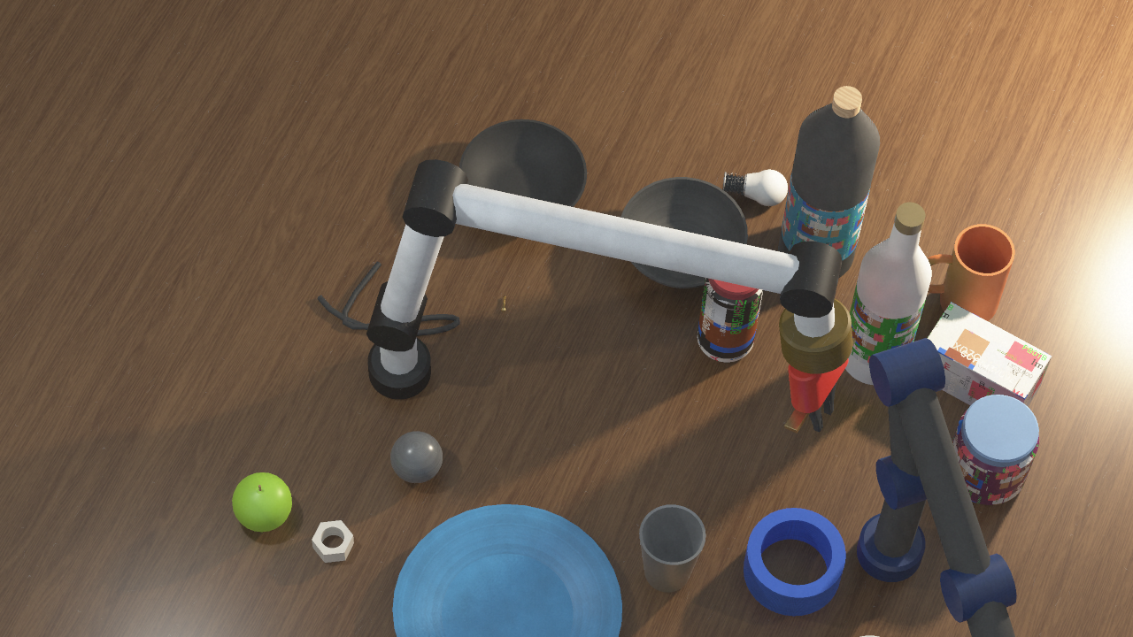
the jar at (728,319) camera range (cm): 302
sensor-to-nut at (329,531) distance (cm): 298
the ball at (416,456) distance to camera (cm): 298
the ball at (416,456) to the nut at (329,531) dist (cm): 12
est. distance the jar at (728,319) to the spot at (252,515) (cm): 56
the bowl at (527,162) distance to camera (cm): 323
